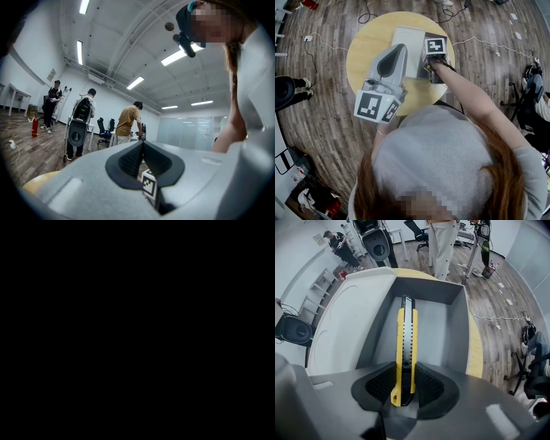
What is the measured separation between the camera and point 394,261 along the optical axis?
918 millimetres

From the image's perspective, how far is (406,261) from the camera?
3.961 feet

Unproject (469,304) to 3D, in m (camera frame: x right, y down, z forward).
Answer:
(0.747, -0.317, 0.814)

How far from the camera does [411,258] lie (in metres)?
1.230

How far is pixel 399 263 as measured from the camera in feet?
3.988

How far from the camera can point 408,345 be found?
9.9 cm

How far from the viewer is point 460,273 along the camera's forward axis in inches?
38.34

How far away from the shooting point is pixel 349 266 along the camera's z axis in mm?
1694

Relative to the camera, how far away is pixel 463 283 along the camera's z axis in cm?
87.2

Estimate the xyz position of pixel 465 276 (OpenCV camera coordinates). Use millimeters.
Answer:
(911, -884, 947)

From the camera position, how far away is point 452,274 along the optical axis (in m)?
0.979
